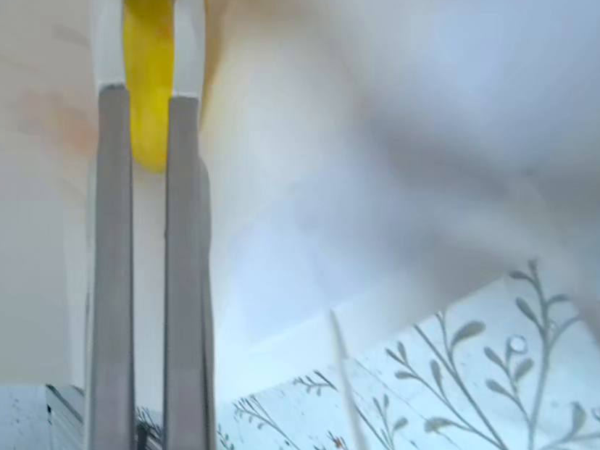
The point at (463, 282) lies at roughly 18.3 centimeters from the camera.
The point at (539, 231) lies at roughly 16.8 centimeters from the camera.
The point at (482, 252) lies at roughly 17.8 centimeters from the camera.
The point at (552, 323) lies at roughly 16.8 centimeters from the camera.
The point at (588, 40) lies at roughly 15.5 centimeters from the camera.
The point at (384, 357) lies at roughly 20.5 centimeters from the camera.
